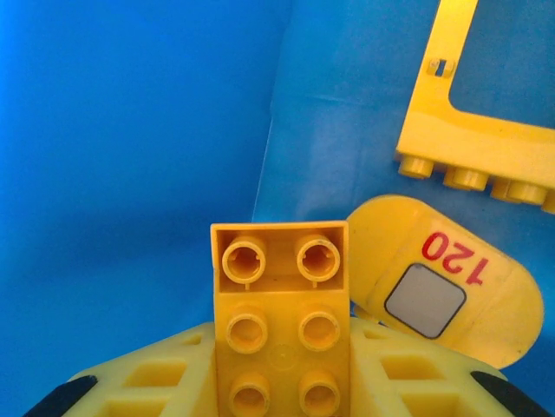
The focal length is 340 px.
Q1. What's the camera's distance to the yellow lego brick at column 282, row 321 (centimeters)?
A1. 7.6 cm.

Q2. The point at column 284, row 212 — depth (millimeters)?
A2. 146 mm.

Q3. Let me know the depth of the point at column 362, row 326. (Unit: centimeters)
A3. 8.4 cm.

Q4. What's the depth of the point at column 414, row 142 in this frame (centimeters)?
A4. 10.0 cm.

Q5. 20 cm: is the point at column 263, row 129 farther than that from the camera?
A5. No.

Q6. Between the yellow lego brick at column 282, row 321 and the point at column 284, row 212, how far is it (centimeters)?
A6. 7.5 cm.

